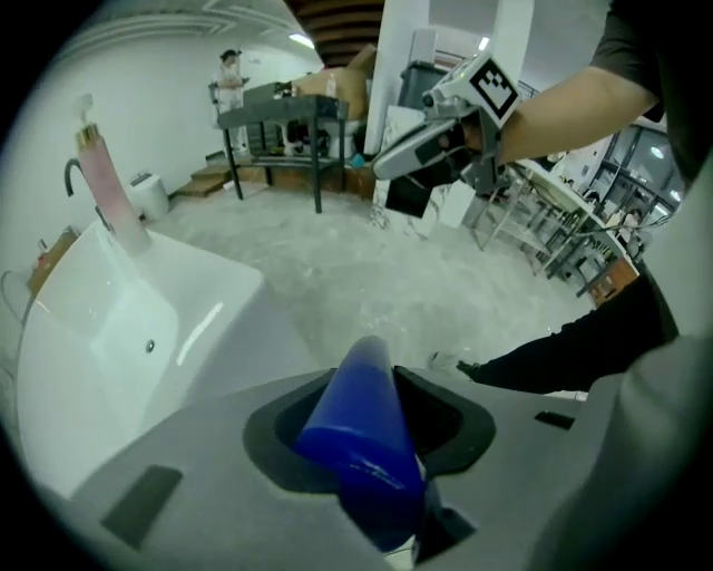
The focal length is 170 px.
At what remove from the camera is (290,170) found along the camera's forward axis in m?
1.505

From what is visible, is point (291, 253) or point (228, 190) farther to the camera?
point (228, 190)

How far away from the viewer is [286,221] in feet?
3.916

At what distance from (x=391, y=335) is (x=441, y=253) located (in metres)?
0.764

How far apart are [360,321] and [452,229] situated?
1289mm

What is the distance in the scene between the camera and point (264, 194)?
1.494 m

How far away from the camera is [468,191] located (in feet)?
3.931

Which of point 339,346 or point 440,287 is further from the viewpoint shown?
point 440,287

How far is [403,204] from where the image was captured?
3.434 feet

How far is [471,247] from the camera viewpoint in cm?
128.1

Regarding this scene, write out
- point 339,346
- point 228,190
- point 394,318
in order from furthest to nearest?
point 228,190 → point 394,318 → point 339,346

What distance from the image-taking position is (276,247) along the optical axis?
997mm

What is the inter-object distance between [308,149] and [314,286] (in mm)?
1520

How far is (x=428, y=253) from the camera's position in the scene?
1122mm

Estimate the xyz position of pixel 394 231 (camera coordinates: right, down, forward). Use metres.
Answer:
(0.249, -0.408, 1.218)

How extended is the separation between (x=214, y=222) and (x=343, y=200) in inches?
46.78

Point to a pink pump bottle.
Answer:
(103,184)

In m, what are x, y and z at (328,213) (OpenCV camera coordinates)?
(-0.277, -0.594, 1.308)
